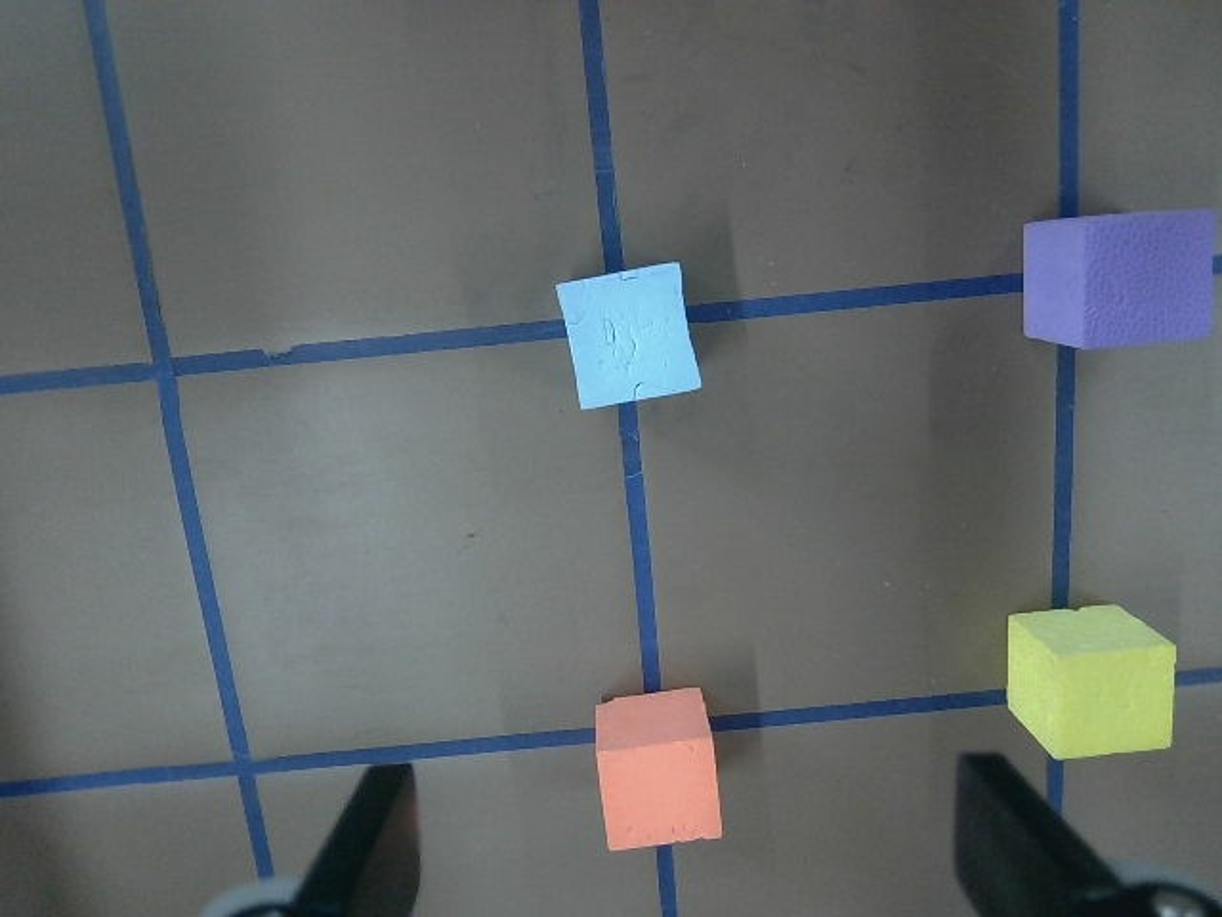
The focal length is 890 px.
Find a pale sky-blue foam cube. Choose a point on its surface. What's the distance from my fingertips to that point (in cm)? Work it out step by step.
Where the fingertips would meet: at (680, 778), depth ≈ 16.0 cm
Pale sky-blue foam cube: at (625, 319), depth ≈ 41.2 cm
Forward = object depth − fingertip depth = 41.2 − 16.0 = 25.2 cm
Right of the fingertips ≈ -0.7 cm
Down from the fingertips ≈ -12.2 cm
Total distance = √(forward² + right² + down²) = √(25.2² + (-0.7)² + (-12.2)²) = 28.0 cm
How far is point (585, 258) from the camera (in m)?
0.46
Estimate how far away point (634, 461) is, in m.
0.49
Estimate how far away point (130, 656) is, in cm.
51.0
